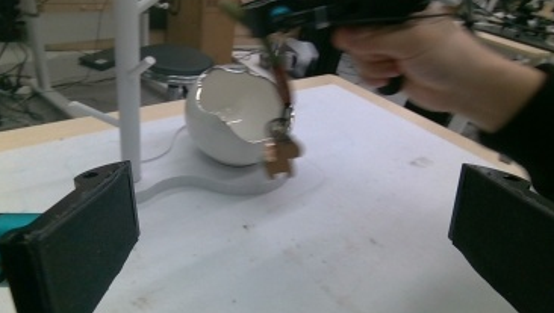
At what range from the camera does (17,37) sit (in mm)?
2027

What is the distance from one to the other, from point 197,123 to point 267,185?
0.113m

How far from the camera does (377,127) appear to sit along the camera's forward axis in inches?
25.57

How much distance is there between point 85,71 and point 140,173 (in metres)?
2.046

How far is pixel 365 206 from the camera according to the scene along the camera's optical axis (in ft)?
1.414

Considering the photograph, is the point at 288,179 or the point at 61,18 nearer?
the point at 288,179

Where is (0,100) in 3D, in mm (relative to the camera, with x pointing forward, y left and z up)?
(1540, 1363, 277)

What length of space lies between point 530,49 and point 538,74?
2.022m

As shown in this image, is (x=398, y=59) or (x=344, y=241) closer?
(x=398, y=59)

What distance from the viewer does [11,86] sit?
158.9cm

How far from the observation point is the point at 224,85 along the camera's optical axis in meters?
0.424

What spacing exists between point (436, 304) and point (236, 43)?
3059 millimetres

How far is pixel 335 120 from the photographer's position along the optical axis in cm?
63.9

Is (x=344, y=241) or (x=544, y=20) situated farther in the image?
(x=544, y=20)

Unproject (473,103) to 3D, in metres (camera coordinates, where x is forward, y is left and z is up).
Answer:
(0.264, -0.153, 0.042)

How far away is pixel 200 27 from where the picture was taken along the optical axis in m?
2.215

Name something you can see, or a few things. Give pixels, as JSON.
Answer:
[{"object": "white egg-shaped bowl", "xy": [232, 123]}, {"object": "keyring", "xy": [280, 136]}]

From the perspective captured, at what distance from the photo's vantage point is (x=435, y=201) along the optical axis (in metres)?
0.476
